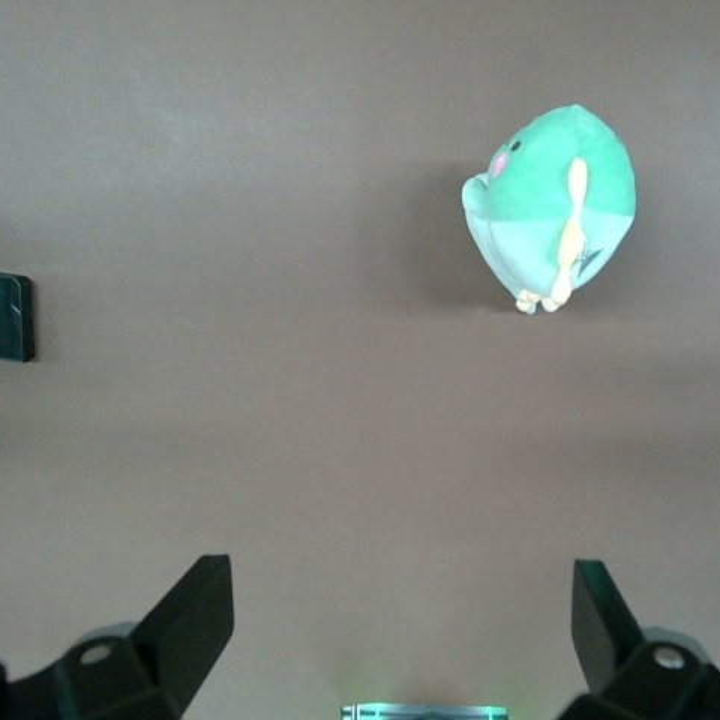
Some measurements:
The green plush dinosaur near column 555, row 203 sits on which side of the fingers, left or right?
Right.

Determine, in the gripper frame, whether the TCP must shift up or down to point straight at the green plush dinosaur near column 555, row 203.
Up.

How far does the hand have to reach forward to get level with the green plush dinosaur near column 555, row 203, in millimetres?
Approximately 226 millimetres.

